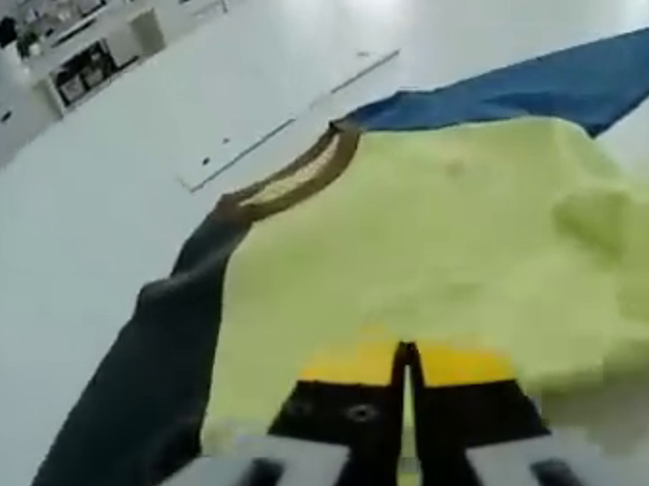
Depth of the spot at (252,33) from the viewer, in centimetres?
66.2 centimetres.

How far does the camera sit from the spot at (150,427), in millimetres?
215 millimetres.

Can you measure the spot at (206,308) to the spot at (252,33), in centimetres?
58.2 centimetres.

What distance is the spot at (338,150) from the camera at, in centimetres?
32.7 centimetres.

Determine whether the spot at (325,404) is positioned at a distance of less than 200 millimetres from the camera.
Yes.

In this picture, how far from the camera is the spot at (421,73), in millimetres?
390 millimetres.

